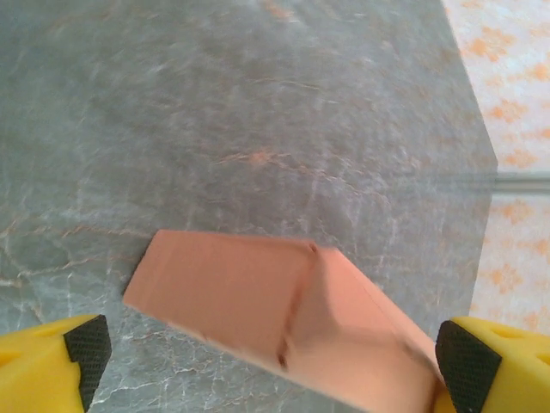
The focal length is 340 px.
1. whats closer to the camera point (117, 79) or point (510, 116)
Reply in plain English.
Closer: point (117, 79)
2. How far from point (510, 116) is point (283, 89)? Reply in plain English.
They're about 0.515 meters apart.
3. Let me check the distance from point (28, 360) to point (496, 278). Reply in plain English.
0.758 meters
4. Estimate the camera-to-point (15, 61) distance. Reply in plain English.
Estimated at 0.132 meters.
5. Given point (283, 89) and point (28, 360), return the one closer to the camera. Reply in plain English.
It looks like point (28, 360) is nearer.
